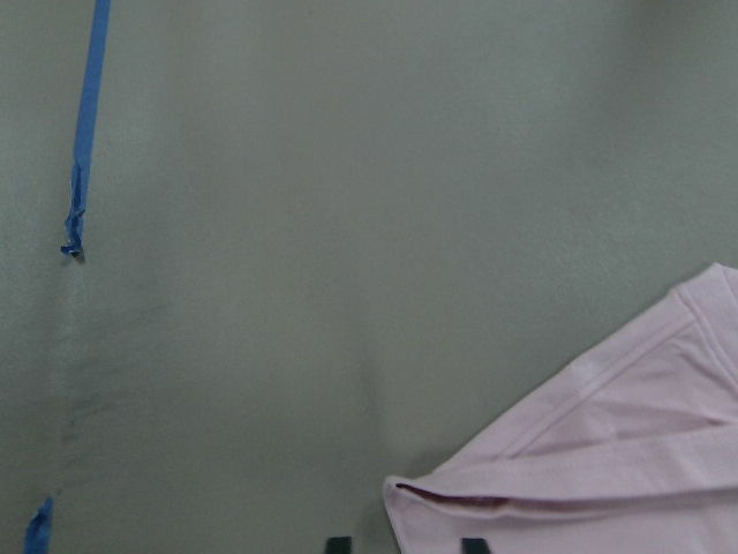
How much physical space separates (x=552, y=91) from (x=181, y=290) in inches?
8.82

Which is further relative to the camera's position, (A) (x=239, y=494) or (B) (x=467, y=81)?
(B) (x=467, y=81)

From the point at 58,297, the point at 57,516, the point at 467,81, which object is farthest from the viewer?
the point at 467,81

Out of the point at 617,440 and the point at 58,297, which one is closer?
the point at 617,440

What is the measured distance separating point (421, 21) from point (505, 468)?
251 mm

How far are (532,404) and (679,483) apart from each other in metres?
0.066

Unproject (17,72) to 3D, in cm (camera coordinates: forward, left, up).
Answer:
(31.3, 20.7, 12.2)

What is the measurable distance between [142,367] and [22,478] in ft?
0.218

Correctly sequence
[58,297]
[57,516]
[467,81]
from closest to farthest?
[57,516], [58,297], [467,81]

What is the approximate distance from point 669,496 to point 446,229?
5.90 inches

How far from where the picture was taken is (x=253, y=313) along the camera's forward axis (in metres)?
0.254

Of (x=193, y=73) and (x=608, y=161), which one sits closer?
(x=608, y=161)

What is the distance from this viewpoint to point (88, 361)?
24.9cm

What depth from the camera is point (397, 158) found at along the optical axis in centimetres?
28.3

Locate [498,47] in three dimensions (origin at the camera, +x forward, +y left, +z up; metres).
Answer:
(0.308, -0.074, 0.133)

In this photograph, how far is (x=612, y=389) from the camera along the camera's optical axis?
235mm

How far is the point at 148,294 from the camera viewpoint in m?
0.260

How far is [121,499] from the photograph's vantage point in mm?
227

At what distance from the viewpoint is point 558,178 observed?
10.87 inches

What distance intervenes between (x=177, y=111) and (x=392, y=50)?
0.127 metres

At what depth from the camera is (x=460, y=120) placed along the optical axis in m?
0.290

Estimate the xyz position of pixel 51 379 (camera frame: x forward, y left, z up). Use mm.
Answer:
(246, 147, -46)

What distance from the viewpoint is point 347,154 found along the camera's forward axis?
0.937 feet
